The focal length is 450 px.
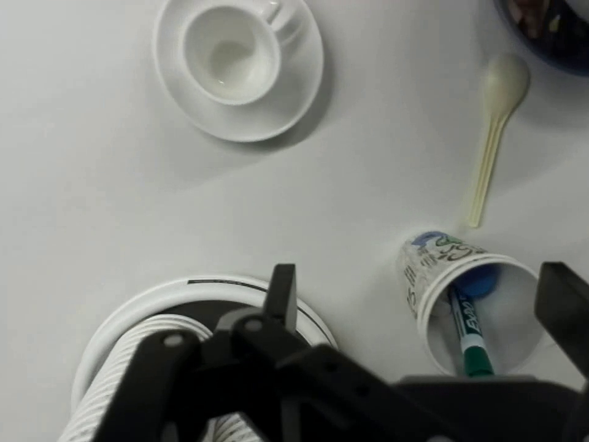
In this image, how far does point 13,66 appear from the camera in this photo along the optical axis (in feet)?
1.12

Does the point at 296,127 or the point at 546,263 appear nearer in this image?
the point at 546,263

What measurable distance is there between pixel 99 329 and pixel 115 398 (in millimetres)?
325

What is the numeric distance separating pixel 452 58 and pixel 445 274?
0.585ft

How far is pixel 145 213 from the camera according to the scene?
0.37m

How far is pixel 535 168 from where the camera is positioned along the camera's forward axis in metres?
0.37

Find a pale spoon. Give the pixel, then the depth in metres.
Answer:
[494,129], 0.363 metres

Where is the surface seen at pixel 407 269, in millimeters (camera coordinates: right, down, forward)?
(90, 39, 352)

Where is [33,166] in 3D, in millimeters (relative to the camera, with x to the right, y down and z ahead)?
(-195, -41, 359)

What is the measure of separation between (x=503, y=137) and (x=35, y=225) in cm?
38.3

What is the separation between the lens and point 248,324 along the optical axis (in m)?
0.12

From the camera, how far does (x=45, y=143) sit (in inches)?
13.97

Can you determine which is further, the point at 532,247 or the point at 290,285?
the point at 532,247

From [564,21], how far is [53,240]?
0.41 meters

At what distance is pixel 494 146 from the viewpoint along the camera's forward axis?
14.43 inches

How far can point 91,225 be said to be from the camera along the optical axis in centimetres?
37.1

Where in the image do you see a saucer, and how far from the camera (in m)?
[245, 124], 0.341 m

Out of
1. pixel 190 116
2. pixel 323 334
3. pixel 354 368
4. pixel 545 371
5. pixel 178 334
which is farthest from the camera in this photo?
pixel 545 371

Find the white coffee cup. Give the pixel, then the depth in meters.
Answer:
[230,55], 0.336 meters

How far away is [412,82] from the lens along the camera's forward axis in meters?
0.35
